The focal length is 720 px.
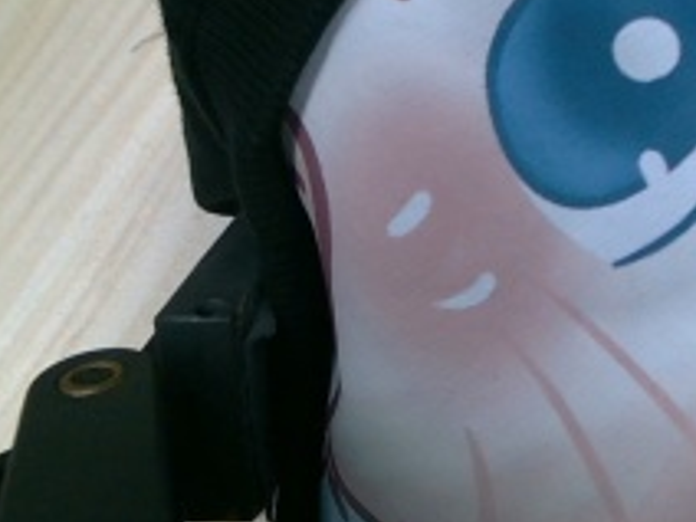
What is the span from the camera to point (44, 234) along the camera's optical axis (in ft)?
0.633

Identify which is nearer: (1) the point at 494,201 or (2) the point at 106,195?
(1) the point at 494,201

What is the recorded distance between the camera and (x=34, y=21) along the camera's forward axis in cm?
20.6

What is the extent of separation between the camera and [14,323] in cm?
19.0

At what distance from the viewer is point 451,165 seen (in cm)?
5.7

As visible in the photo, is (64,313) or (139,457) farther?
(64,313)

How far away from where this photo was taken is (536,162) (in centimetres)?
5.5

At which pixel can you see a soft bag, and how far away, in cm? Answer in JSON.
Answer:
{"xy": [576, 244], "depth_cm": 5.5}

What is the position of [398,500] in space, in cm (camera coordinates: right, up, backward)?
(0.5, -2.1, -6.4)

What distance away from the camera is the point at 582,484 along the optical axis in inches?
2.23

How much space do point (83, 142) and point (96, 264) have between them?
33 millimetres

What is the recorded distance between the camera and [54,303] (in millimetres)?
189

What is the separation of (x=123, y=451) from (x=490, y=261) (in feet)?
0.113

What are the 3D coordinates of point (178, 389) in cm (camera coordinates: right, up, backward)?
(-1.7, -1.3, -7.6)

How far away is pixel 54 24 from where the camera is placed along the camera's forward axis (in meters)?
0.205

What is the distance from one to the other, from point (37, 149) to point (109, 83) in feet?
0.082
